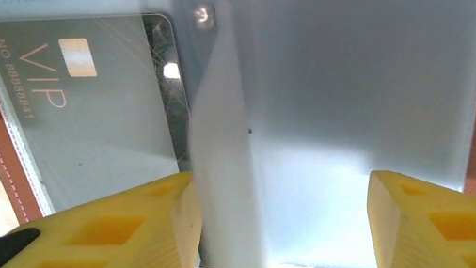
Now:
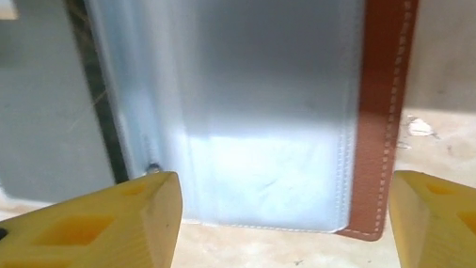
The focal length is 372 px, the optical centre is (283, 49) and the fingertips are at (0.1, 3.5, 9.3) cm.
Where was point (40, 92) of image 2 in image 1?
[115, 148]
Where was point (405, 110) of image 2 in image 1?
out of view
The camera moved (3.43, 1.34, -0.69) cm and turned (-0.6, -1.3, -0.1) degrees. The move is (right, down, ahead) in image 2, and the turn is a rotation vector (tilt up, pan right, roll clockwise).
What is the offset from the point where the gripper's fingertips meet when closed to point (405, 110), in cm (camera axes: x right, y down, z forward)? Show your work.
In image 1: out of view, so can't triangulate
Estimated depth ≈ 11.4 cm
Right of the camera = (x - centre x) · depth / focal length = (405 - 283) · 11.4 / 372 = 3.7 cm
Down from the camera = (y - centre y) · depth / focal length = (110 - 49) · 11.4 / 372 = 1.9 cm
From the fingertips = (right, down, depth) - fingertips = (3.7, 1.9, 11.4) - (0.1, 3.5, 9.3) = (3.6, -1.6, 2.1) cm
Between the fingers? no
